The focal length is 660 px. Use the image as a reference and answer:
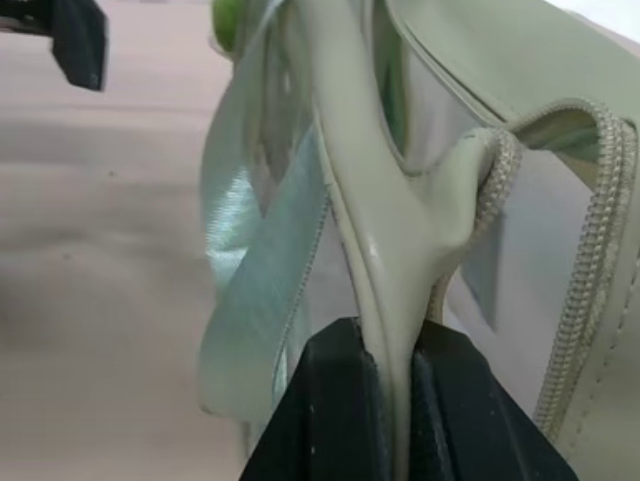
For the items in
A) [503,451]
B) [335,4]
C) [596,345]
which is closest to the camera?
[503,451]

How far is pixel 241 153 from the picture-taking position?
0.764 feet

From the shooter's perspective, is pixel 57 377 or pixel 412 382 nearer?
pixel 412 382

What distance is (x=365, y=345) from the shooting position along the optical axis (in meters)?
0.08

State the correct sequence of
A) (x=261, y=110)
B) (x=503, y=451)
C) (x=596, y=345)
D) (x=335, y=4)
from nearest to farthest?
(x=503, y=451), (x=596, y=345), (x=335, y=4), (x=261, y=110)

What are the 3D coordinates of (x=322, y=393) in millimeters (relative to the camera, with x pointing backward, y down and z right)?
(-72, 17, 0)

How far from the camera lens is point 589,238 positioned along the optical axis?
87 millimetres

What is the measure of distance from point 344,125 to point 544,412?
57 millimetres

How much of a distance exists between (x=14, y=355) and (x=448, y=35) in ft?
0.69

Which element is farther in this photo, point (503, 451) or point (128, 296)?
point (128, 296)

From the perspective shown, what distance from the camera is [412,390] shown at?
3.12 inches

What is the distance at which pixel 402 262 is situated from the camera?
0.09 metres

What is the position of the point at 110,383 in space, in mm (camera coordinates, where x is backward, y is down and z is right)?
(-256, 57, -83)

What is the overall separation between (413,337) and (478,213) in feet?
0.07

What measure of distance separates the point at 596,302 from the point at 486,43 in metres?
0.07

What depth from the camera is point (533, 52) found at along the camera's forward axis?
132 mm

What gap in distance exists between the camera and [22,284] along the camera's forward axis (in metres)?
0.30

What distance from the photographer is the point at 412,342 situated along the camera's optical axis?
0.272 feet

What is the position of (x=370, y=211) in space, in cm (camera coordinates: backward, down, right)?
(-9.6, -0.4, 0.7)

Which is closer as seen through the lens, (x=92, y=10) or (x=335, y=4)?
(x=335, y=4)

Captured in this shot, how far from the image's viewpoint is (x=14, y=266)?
31.2 centimetres

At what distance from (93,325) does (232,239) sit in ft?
0.31

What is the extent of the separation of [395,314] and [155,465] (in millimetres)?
171
